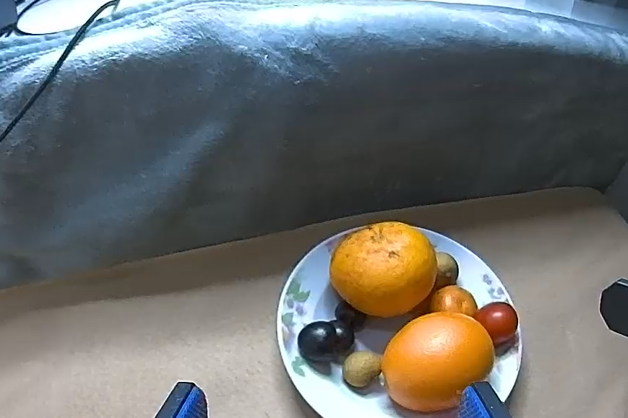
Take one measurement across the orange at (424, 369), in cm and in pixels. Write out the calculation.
Actual size ≈ 7.1 cm
Edge pixels: (393, 400), (476, 321)
Size in pixels = √((476 − 393)² + (400 − 321)²) = 115 px
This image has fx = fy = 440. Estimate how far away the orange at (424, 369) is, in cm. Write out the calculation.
Depth = focal length × actual size / size in pixels = 440 × 7.1 / 115 = 27.2 cm
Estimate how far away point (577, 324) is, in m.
0.335
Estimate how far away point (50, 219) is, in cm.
25.9
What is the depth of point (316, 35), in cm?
23.0
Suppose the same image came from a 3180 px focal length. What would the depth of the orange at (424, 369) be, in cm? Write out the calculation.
Depth = focal length × actual size / size in pixels = 3180 × 7.1 / 115 = 196.3 cm
